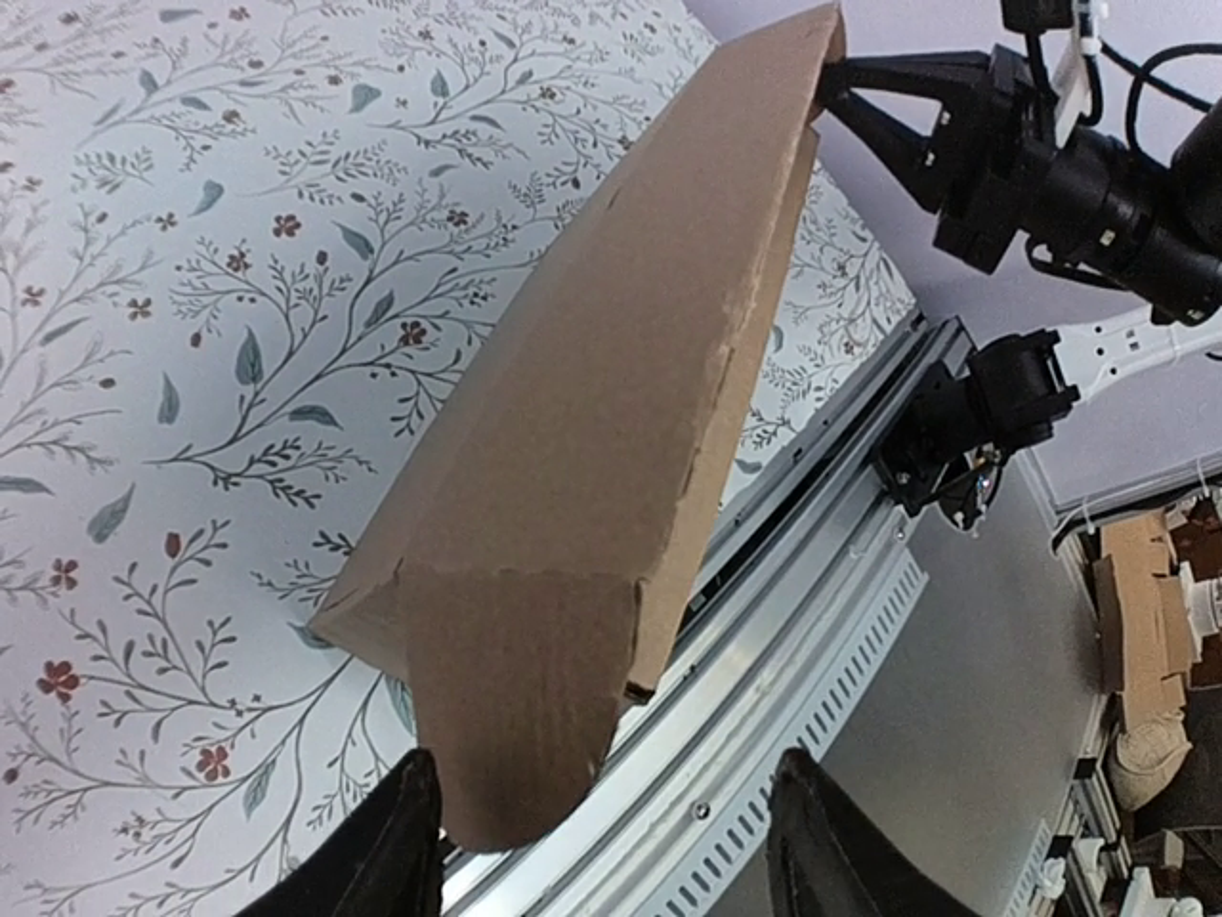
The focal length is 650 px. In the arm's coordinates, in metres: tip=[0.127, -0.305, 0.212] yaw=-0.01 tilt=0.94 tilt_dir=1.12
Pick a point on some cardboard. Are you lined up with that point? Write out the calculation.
Cardboard: pixel (516, 581)
Where the gripper would land if lowered vertically: (367, 718)
Error right in the picture ≈ -0.018 m (measured in the arm's xy plane; from this camera angle, the point appears right of the landing spot)
Error up in the picture ≈ 0.030 m
Picture right, in the arm's axes = (cos(yaw), sin(yaw)) = (cos(-0.01), sin(-0.01)) = (1.000, -0.010)
Picture up, in the arm's axes = (-sin(yaw), cos(yaw)) = (0.010, 1.000)
Move = error right · picture right + error up · picture up = -0.018 · (1.000, -0.010) + 0.030 · (0.010, 1.000) = (-0.018, 0.030) m
Target = tip + move = (0.127, -0.305) + (-0.018, 0.030) = (0.109, -0.275) m
Length of the move = √((-0.018)² + 0.030²) = 0.035 m
Lined up (within 0.02 m)? 0.035 ≥ 0.02, so no
